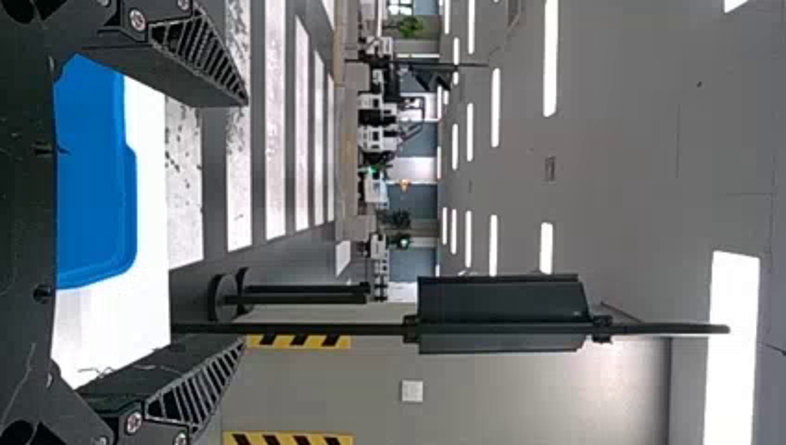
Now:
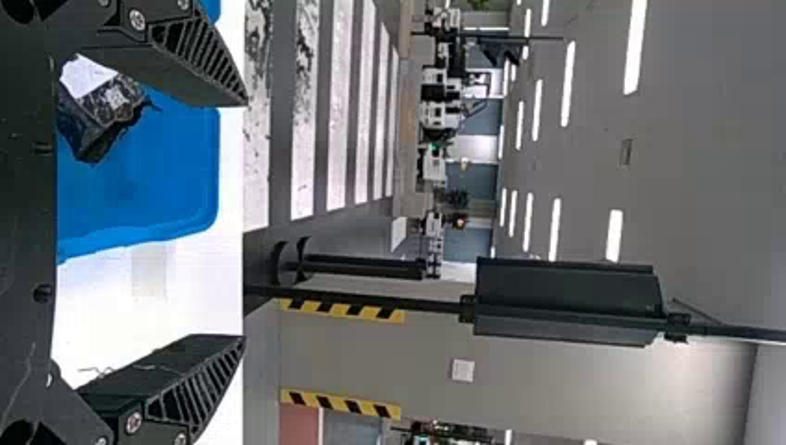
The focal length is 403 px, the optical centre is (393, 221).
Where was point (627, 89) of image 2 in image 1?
[547, 112]
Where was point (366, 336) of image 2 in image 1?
[313, 366]
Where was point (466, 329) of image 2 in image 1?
[411, 349]
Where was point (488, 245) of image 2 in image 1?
[433, 264]
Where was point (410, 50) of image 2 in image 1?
[345, 77]
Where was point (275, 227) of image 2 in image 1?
[210, 260]
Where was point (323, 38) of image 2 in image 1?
[255, 66]
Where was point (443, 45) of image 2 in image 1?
[378, 71]
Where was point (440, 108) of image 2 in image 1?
[377, 132]
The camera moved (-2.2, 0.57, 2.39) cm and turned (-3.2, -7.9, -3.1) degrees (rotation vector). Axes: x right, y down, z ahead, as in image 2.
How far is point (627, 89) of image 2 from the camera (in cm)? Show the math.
Same point in image 1: (547, 112)
Lens distortion: small
Corrected for the turn = (547, 112) rotated by (3.2, 7.9, 3.1) degrees = (625, 90)
Shift in x = 625 − 627 = -2 px, too small to triangulate
Depth ≈ 402.5 cm
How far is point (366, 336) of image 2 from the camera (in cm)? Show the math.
Same point in image 1: (313, 366)
Lens distortion: small
Corrected for the turn = (313, 366) rotated by (3.2, 7.9, 3.1) degrees = (364, 336)
Shift in x = 364 − 366 = -2 px, too small to triangulate
Depth ≈ 248.3 cm
